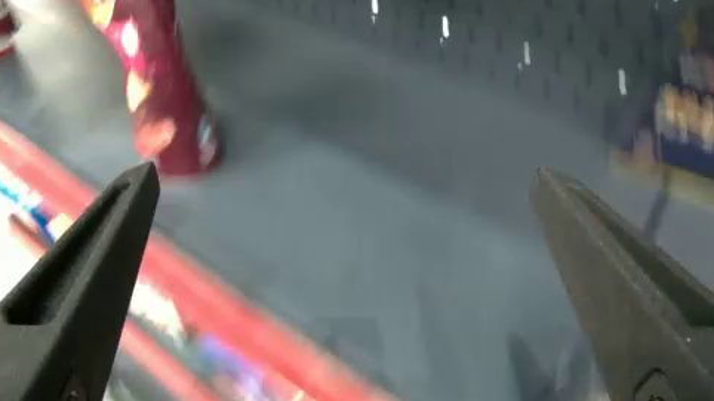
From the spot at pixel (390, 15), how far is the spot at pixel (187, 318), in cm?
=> about 33.0 cm
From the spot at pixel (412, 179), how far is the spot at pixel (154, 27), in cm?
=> about 22.4 cm
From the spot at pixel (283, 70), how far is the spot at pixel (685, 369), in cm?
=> about 45.6 cm
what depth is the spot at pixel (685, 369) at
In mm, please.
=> about 76 mm
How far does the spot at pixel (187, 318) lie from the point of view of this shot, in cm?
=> about 34.3 cm
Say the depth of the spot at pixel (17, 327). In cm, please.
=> about 6.9 cm
